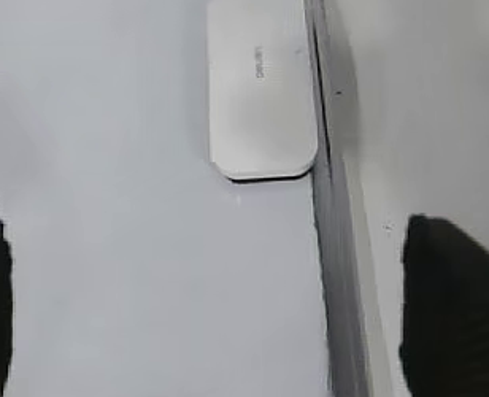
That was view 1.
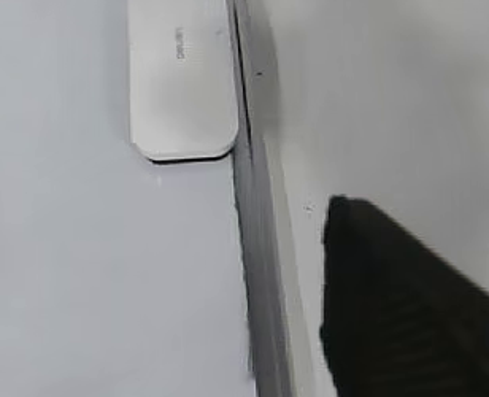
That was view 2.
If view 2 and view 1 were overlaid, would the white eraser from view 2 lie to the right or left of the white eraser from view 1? left
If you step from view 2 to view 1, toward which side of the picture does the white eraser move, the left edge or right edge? right edge
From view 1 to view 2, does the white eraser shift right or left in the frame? left
